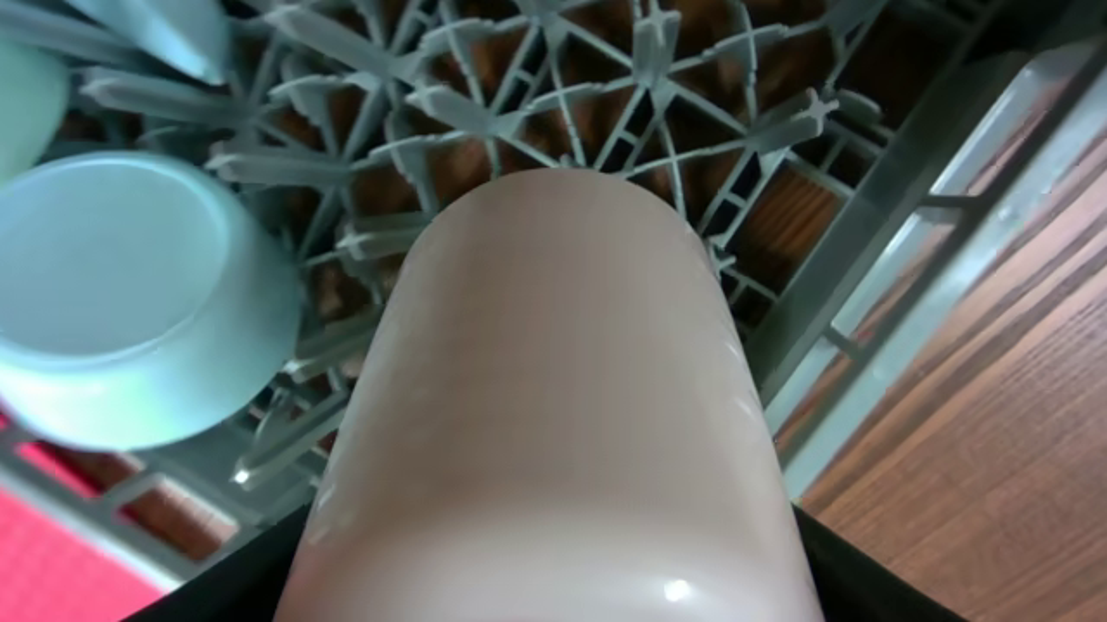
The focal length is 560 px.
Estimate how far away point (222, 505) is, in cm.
25.9
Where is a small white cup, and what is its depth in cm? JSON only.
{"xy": [151, 296], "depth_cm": 19.3}
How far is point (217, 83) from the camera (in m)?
0.236
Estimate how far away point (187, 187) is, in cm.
21.5
